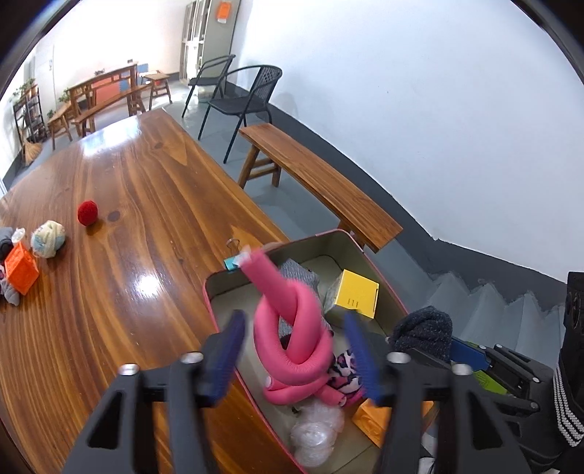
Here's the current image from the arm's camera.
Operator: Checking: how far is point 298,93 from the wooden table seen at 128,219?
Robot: 1931 mm
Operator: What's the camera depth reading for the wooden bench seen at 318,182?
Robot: 929 mm
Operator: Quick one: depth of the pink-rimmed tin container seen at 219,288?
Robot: 226 mm
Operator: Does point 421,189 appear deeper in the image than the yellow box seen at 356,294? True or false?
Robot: true
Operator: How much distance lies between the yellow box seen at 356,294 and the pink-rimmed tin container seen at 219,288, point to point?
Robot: 142 mm
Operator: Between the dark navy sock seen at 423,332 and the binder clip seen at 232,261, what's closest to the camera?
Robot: the dark navy sock
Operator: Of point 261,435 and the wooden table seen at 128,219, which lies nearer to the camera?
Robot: point 261,435
